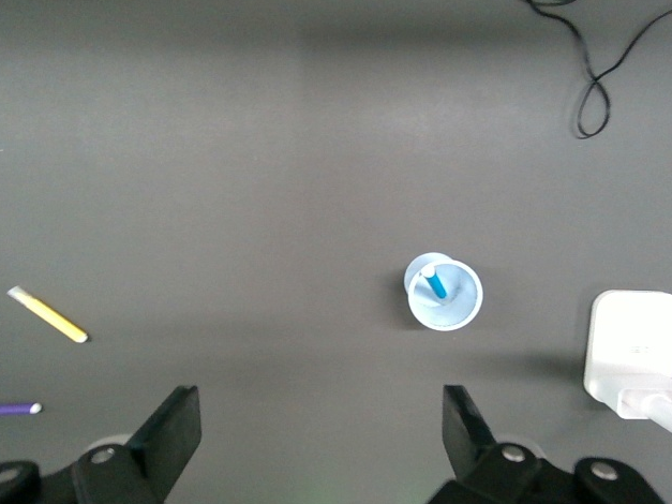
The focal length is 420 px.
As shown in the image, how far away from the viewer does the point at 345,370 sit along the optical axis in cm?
63.0

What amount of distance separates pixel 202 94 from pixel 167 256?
24.0 cm

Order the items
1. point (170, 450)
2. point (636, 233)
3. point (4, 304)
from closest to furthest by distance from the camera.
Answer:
point (170, 450) → point (636, 233) → point (4, 304)

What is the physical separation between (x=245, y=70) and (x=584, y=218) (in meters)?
0.52

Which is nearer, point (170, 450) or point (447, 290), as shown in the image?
point (170, 450)

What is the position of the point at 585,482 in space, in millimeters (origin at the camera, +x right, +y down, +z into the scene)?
(56, 52, 92)

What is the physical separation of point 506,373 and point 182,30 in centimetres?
67.9

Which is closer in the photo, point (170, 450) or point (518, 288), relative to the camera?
point (170, 450)

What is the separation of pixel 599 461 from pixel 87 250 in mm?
689

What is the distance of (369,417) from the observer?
639 mm

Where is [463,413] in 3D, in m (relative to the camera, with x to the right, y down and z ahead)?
(0.039, 0.049, 0.125)

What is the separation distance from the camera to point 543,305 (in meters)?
0.60

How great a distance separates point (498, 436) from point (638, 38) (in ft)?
1.95

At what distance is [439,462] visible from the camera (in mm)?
644

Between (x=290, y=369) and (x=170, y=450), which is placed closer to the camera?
(x=170, y=450)

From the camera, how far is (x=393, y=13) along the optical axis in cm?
55.5

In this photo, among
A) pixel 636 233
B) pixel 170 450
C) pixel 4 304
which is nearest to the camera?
pixel 170 450

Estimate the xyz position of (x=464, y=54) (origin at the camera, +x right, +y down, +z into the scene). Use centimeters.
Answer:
(17.4, -26.8, 55.7)

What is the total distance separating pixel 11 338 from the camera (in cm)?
65.4

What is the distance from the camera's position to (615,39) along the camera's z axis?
0.54m

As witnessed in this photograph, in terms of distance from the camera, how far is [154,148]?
1.963ft

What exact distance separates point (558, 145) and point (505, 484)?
582mm

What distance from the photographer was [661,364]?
23.14 inches
